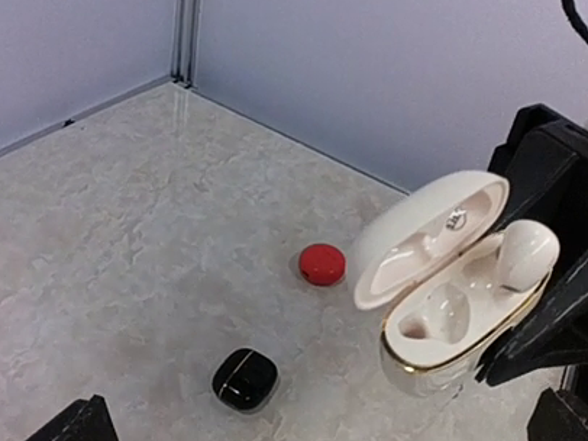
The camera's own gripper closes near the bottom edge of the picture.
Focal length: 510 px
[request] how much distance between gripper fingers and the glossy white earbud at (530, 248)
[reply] approx 67 millimeters
